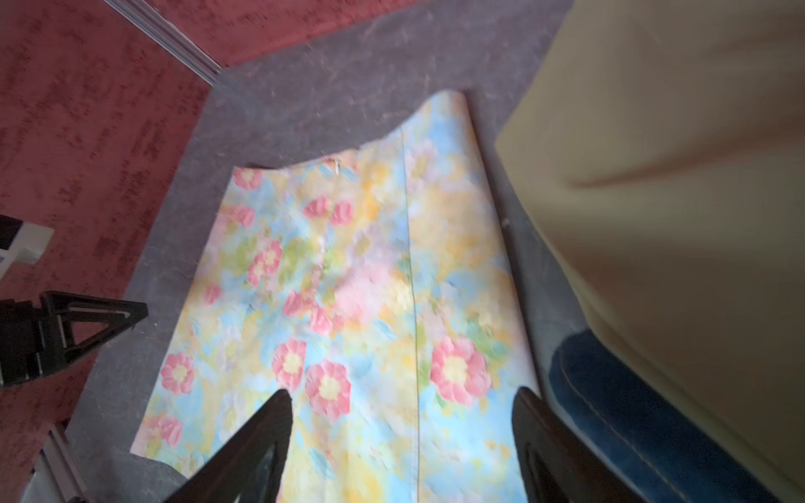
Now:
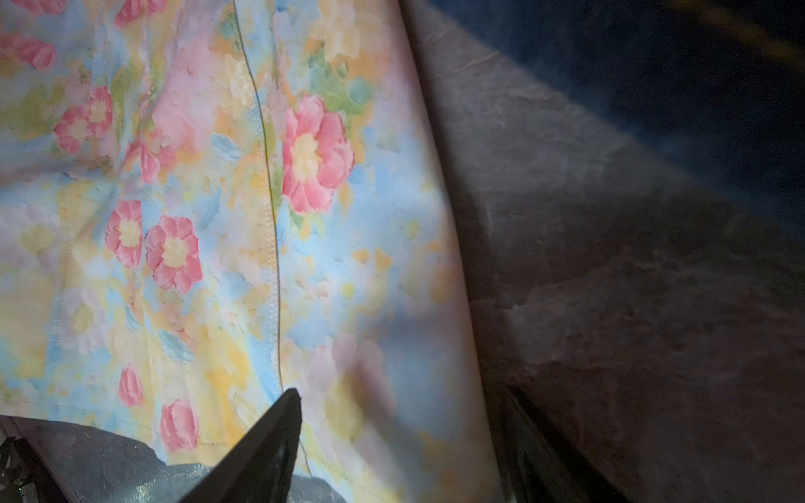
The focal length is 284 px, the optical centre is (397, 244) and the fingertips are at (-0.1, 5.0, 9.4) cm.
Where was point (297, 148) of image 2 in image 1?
[450, 361]
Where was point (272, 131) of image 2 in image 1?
[423, 333]
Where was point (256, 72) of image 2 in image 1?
[417, 294]
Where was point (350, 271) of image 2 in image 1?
[480, 451]
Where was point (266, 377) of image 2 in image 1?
out of view
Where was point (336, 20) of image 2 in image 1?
[487, 306]
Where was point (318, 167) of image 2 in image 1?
[465, 379]
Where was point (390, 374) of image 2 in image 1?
out of view
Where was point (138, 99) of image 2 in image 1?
[311, 267]
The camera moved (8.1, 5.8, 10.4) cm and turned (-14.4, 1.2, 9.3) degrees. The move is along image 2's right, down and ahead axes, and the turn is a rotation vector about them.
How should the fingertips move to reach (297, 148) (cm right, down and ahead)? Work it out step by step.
Match in image 1: (450, 361)
Lens distortion: small
Corrected for the turn = (450, 361) rotated by (14.4, -1.2, -9.3) degrees = (452, 275)
Parallax in x = 452 - 297 = 155 px
Pixels from centre = 452 - 397 = 55 px
Depth = (focal length * move right - pixels from centre * move ahead) / parallax = (284 * 8.1 - 55 * 10.4) / 155 = (2300.4 - 572) / 155 = 1728.4 / 155 = 11.2 cm
Right of the camera ~ -4.0 cm
Down from the camera ~ -3.5 cm
From the fingertips = (right, down, depth) - fingertips = (-4.0, -3.5, 11.2) - (-0.1, 5.0, 9.4) = (-3.9, -8.5, 1.8) cm
Between the fingers? no
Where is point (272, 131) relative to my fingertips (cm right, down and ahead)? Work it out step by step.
Match in image 1: (423, 333)
Lens distortion: small
Corrected for the turn = (423, 333) rotated by (14.4, -1.2, -9.3) degrees = (424, 254)
Parallax in x = 424 - 272 = 152 px
Pixels from centre = 424 - 397 = 27 px
Depth = (focal length * move right - pixels from centre * move ahead) / parallax = (284 * 8.1 - 27 * 10.4) / 152 = (2300.4 - 280.8) / 152 = 2019.6 / 152 = 13.3 cm
Right of the camera ~ -5.9 cm
Down from the camera ~ -5.0 cm
From the fingertips = (right, down, depth) - fingertips = (-5.9, -5.0, 13.3) - (-0.1, 5.0, 9.4) = (-5.8, -10.0, 3.9) cm
Between the fingers? no
